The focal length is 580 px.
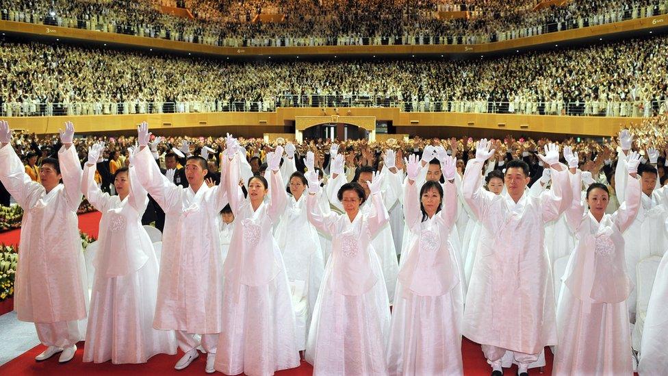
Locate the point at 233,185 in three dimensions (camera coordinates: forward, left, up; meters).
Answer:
(5.47, 0.95, 0.02)

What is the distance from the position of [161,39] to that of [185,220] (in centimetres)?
2895

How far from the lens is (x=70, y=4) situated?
2969 cm

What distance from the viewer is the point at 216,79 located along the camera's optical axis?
35.2m

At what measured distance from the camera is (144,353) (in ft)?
18.9

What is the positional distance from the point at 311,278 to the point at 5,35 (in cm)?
2593

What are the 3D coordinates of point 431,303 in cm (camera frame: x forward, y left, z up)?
(513, -86, -102)

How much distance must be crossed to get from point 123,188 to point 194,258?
1.09 metres

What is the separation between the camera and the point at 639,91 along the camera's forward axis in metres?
21.4

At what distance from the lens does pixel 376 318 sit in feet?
17.2

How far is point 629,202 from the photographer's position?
5.12 m

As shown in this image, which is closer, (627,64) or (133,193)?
(133,193)

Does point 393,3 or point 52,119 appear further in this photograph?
point 393,3

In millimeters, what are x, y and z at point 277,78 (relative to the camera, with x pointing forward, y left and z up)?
(35562, 3467, 6723)

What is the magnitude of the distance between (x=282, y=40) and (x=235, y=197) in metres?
31.1

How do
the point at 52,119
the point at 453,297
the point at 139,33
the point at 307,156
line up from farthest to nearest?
the point at 139,33
the point at 52,119
the point at 307,156
the point at 453,297

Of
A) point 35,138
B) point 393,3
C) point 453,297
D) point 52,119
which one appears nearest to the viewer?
point 453,297

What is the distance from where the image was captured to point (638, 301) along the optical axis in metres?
5.91

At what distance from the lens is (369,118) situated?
3016 cm

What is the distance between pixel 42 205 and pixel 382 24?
3229 cm

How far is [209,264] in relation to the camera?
5559 millimetres

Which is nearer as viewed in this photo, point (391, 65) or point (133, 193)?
point (133, 193)

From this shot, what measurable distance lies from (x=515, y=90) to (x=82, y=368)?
28.0 m
